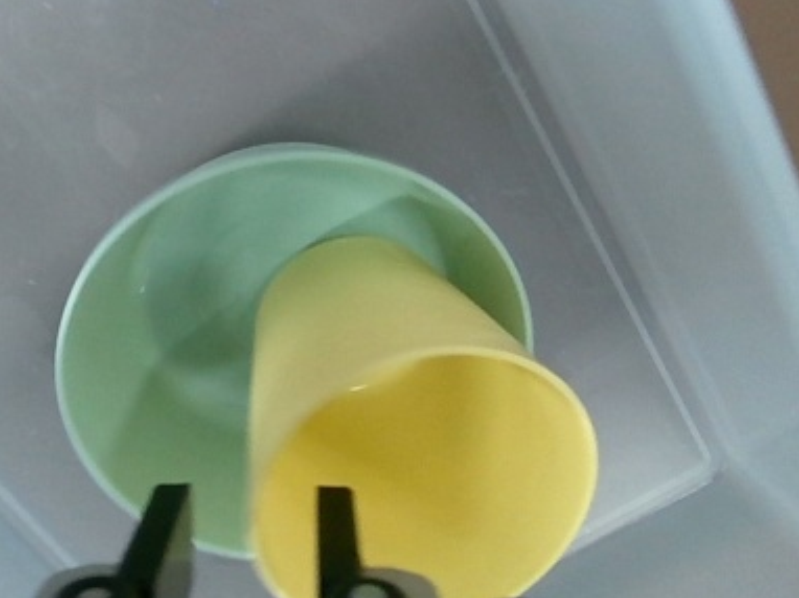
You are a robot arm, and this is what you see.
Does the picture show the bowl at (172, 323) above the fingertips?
yes
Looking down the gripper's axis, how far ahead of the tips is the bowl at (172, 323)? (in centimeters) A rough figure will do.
7 cm
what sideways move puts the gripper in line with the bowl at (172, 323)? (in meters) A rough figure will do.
left 0.03 m
